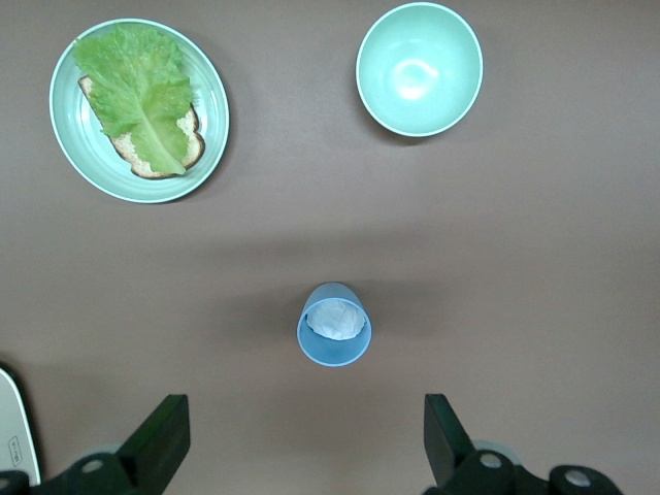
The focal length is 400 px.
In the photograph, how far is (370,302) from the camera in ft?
1.74

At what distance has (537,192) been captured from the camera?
507 mm

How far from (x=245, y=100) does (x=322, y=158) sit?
0.11 meters

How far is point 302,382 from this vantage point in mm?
550

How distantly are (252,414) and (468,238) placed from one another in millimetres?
380

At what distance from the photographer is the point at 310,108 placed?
47.9 cm

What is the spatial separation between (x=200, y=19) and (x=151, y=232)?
26.0cm

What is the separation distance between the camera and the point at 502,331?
54.4cm

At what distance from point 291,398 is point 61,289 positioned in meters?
0.34

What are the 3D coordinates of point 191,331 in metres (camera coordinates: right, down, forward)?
(-0.189, 0.106, 0.531)

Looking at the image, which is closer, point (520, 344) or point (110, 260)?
point (110, 260)

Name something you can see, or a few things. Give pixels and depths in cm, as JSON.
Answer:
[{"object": "grey-blue cup", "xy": [334, 325], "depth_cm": 48.3}]

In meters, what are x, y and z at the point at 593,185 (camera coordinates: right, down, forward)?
(0.333, -0.086, 0.507)

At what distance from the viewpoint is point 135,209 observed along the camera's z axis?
1.629 ft

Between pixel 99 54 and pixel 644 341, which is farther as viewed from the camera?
pixel 644 341

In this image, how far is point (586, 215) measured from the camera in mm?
514

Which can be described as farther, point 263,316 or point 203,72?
point 263,316

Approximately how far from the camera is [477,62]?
1.405 ft
